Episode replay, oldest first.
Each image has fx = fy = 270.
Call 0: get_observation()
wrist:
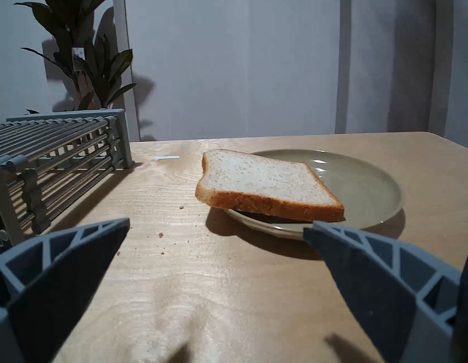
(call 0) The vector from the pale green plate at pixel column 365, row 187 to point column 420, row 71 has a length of 1.98 m.
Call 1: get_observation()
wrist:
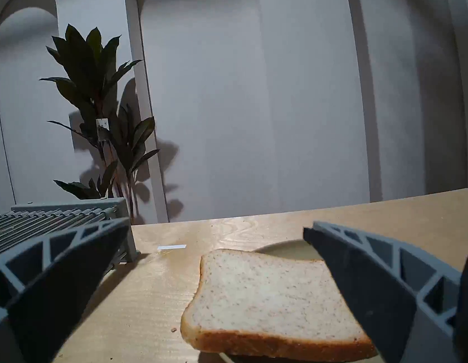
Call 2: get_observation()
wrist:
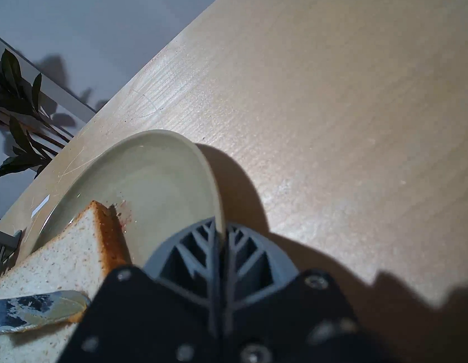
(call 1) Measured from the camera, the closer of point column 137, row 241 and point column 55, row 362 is point column 55, row 362.
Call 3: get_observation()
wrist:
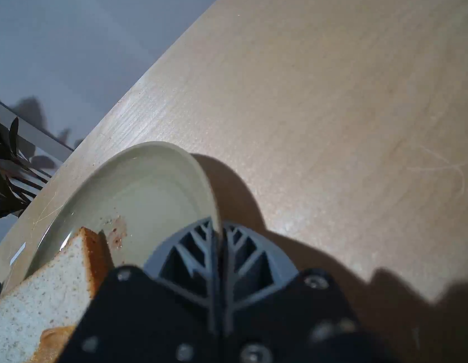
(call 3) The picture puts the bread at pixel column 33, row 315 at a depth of 0.13 m.
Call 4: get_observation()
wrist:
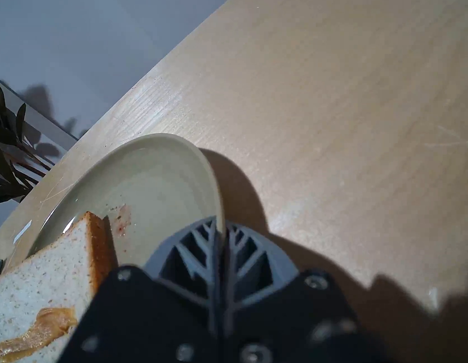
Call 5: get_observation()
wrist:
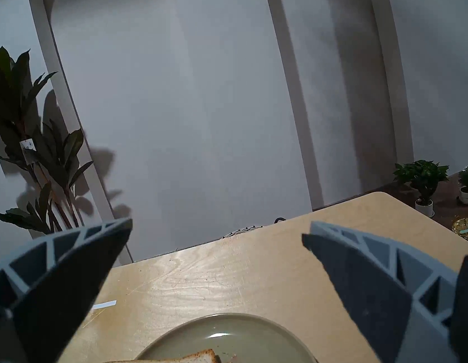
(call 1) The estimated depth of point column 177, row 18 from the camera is 1.61 m.
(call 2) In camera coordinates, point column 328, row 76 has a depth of 0.14 m.
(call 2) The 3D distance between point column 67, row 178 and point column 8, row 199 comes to 2.17 m.
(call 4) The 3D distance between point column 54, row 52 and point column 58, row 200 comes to 1.45 m.
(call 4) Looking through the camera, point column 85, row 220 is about 0.16 m away.
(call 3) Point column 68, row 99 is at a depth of 1.44 m.
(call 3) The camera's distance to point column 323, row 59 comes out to 0.15 m.
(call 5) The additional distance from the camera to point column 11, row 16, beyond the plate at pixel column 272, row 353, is 0.91 m.
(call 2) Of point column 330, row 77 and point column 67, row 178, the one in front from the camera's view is point column 330, row 77.
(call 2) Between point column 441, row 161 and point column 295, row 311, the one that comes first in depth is point column 295, row 311.
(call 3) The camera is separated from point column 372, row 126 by 0.11 m.
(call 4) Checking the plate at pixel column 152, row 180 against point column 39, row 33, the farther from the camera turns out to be point column 39, row 33.
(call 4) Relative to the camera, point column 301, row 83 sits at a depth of 0.16 m.
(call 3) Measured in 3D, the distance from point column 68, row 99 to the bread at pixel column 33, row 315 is 1.65 m.
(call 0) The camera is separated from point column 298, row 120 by 1.65 m.
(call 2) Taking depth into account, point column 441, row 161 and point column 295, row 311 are 0.08 m apart.
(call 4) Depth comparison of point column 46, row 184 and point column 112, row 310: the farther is point column 46, row 184.
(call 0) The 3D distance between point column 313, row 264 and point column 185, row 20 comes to 1.75 m.
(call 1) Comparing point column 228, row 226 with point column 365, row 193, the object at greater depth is point column 365, row 193.
